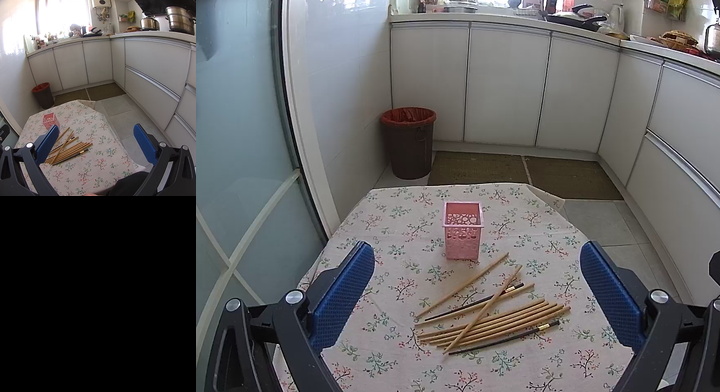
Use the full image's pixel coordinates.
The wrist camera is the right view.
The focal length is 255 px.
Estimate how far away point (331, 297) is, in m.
0.072
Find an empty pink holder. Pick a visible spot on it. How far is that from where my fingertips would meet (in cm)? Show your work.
Where the fingertips would meet: pixel (478, 239), depth ≈ 13.1 cm
Empty pink holder: pixel (463, 230), depth ≈ 46.5 cm
Forward = object depth - fingertip depth = 46.5 - 13.1 = 33.4 cm
Right of the fingertips ≈ -2.9 cm
Down from the fingertips ≈ 6.9 cm
Straight-line distance = sqrt(forward^2 + right^2 + down^2) = sqrt(33.4^2 + (-2.9)^2 + 6.9^2) = 34.2 cm
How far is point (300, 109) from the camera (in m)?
0.394
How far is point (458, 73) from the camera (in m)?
1.192
